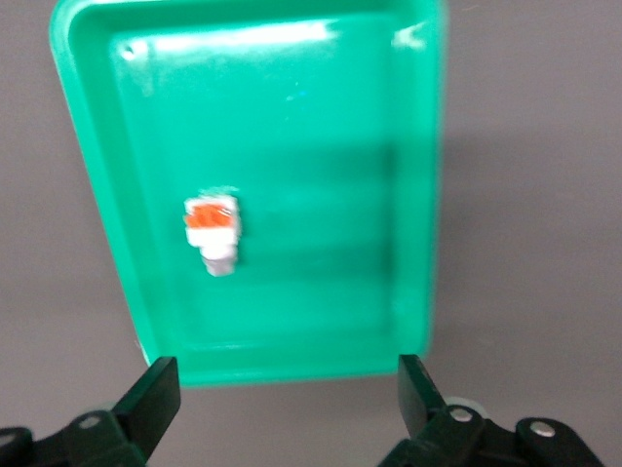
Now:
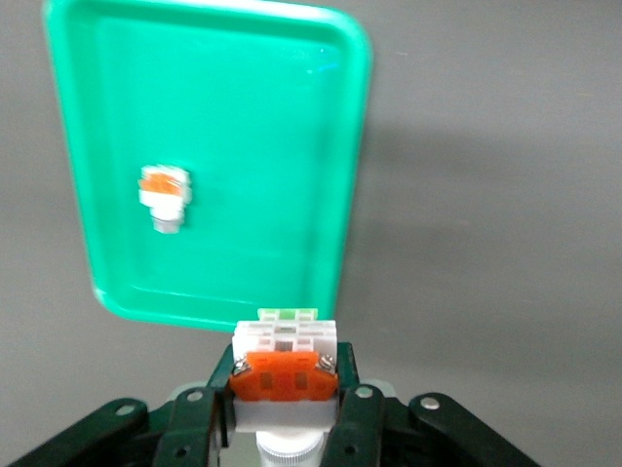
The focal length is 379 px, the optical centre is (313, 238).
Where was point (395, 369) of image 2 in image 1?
[508, 388]
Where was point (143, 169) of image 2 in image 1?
[186, 203]
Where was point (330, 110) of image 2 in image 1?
[395, 90]
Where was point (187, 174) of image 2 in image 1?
[235, 200]
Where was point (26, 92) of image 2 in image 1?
[36, 141]
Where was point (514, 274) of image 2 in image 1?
out of view
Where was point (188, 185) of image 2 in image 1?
[238, 214]
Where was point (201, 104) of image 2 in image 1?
[241, 114]
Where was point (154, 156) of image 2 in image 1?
[193, 187]
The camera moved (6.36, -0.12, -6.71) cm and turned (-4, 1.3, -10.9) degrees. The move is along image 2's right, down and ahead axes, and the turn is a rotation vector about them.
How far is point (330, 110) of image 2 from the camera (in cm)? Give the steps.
Same point in image 1: (395, 90)
Lens distortion: small
Corrected for the turn = (395, 90) rotated by (4, -1.3, 10.9) degrees = (418, 78)
Shift in x = 418 - 330 = 88 px
Pixels from centre = 418 - 313 = 105 px
Depth = (focal length * move right - pixels from centre * move ahead) / shift = (379 * 6.36 - 105 * (-6.71)) / 88 = (2410.44 - (-704.55)) / 88 = 3114.99 / 88 = 35.4 cm
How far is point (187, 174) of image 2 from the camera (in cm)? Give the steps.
Same point in image 1: (235, 200)
Lens distortion: small
Corrected for the turn = (235, 200) rotated by (4, -1.3, 10.9) degrees = (236, 158)
Shift in x = 236 - 187 = 49 px
Pixels from centre = 236 - 313 = -77 px
Depth = (focal length * move right - pixels from centre * move ahead) / shift = (379 * 6.36 - (-77) * (-6.71)) / 49 = (2410.44 - 516.67) / 49 = 1893.77 / 49 = 38.6 cm
